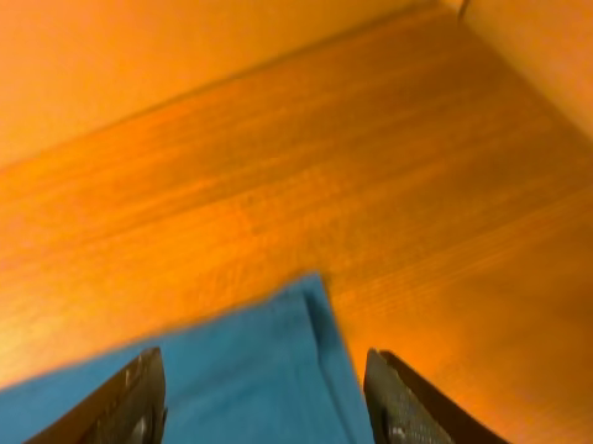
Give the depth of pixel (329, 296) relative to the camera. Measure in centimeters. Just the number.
31.3
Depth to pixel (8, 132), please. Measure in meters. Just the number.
0.343
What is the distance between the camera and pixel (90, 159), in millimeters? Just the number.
374
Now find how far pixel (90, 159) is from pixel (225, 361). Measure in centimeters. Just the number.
23.4
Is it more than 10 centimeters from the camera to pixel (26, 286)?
Yep.
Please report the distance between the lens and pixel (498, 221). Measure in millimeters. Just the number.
339
